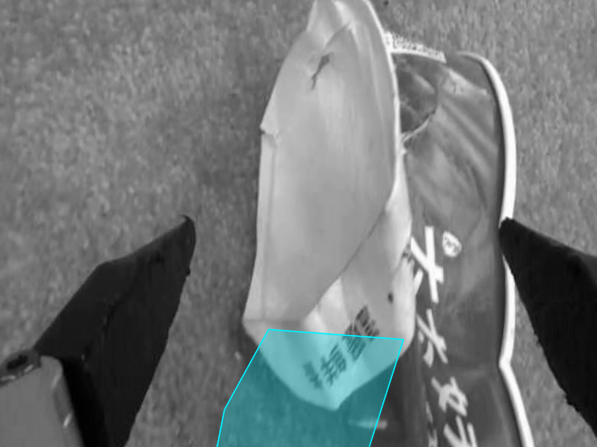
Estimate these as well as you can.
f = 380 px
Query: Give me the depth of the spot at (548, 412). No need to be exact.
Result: Around 16 cm.
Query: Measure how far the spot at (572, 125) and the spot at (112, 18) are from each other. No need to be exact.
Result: Around 23 cm.
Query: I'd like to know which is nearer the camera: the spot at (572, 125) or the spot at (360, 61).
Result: The spot at (360, 61).
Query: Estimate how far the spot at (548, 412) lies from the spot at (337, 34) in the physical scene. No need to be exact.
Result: Around 15 cm.
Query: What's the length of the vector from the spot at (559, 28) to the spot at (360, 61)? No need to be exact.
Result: Around 17 cm.
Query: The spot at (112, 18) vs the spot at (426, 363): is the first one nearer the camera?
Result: Nope.
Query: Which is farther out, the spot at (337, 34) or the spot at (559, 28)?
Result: The spot at (559, 28).
